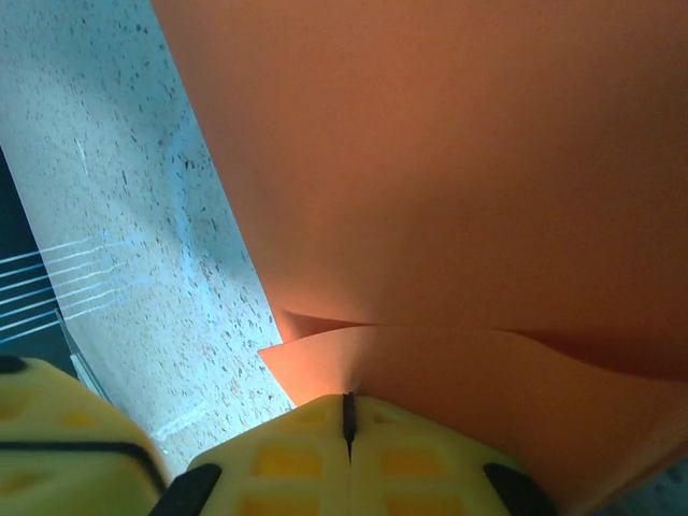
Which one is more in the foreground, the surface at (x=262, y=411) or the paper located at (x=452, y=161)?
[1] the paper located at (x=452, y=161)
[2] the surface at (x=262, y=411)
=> 1
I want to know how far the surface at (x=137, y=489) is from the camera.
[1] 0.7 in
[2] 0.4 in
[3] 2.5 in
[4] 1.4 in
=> 3
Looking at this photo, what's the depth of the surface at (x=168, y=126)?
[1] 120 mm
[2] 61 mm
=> 1
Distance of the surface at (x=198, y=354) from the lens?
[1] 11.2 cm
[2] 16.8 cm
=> 2
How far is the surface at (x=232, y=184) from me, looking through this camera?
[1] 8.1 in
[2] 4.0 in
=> 2
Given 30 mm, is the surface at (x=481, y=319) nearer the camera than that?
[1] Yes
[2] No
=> 2
